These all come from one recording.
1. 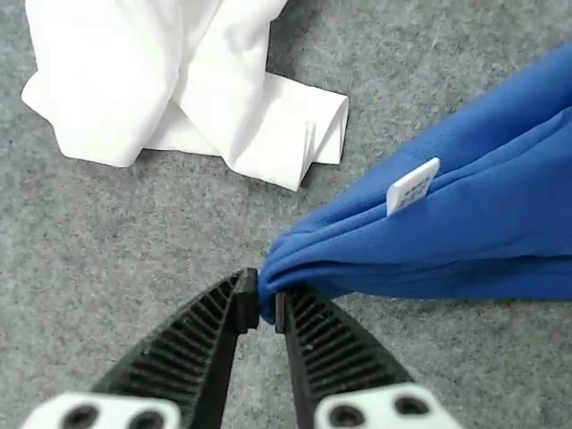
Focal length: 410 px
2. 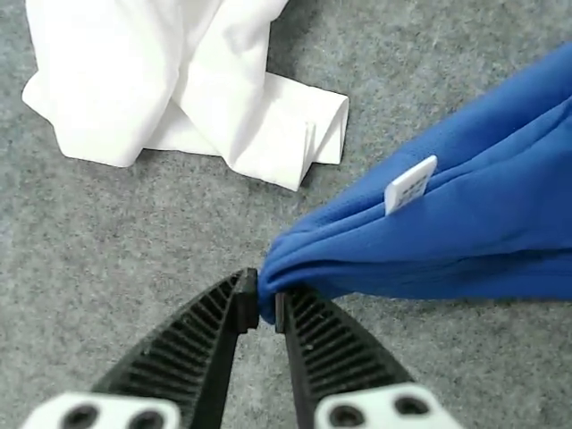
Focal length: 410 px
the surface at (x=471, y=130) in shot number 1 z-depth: 14.0cm
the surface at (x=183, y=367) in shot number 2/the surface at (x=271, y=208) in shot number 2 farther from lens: the surface at (x=271, y=208) in shot number 2
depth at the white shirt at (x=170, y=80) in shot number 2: 16.0cm
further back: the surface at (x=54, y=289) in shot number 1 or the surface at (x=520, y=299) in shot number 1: the surface at (x=54, y=289) in shot number 1
